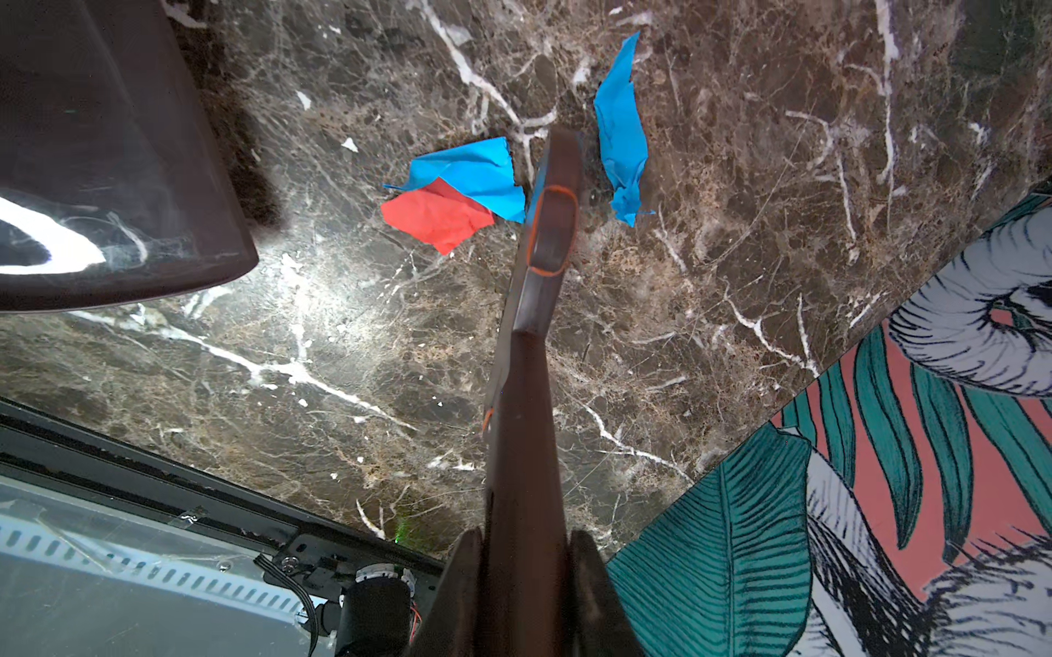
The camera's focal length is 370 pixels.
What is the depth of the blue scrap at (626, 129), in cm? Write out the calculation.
Actual size ≈ 2.8 cm
Edge pixels: (599, 132), (642, 128)
Apparent size = √((642 − 599)² + (132 − 128)²) = 43 px
Distance = focal length × actual size ÷ apparent size = 370 × 2.8 ÷ 43 = 24.1 cm
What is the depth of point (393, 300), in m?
0.261
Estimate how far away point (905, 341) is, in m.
0.430
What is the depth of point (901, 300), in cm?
38.2
